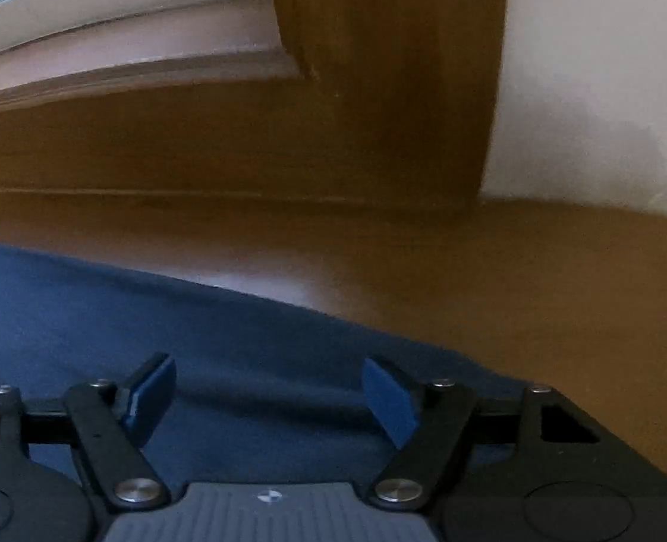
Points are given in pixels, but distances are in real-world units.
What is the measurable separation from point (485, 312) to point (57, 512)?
0.181 metres

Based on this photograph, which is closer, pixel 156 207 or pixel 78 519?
pixel 78 519

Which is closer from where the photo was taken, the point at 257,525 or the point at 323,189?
the point at 257,525

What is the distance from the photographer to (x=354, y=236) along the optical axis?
228 millimetres

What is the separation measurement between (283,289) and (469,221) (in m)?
0.104

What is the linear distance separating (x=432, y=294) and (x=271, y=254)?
84mm

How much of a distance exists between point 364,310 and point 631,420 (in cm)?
13.5

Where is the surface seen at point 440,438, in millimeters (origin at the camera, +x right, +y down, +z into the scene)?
(20, 30, 74)

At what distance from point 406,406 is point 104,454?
0.213 feet

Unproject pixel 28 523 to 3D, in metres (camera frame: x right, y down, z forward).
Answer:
(-0.038, 0.034, 0.040)

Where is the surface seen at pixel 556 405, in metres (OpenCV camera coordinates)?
(0.048, 0.028, 0.083)

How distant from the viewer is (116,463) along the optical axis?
59 millimetres

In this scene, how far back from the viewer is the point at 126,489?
2.11 inches

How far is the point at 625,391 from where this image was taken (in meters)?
0.158

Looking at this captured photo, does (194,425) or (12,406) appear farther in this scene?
(194,425)

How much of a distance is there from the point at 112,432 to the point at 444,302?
158 millimetres

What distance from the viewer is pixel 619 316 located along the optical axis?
180 millimetres

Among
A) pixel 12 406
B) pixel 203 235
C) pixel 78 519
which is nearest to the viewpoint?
pixel 78 519

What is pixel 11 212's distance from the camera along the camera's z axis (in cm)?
27.5

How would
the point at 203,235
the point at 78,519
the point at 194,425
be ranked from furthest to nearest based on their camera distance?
the point at 203,235
the point at 194,425
the point at 78,519

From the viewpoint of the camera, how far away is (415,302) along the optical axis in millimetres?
200

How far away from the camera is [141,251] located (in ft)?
0.783

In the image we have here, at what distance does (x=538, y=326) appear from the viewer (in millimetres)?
183
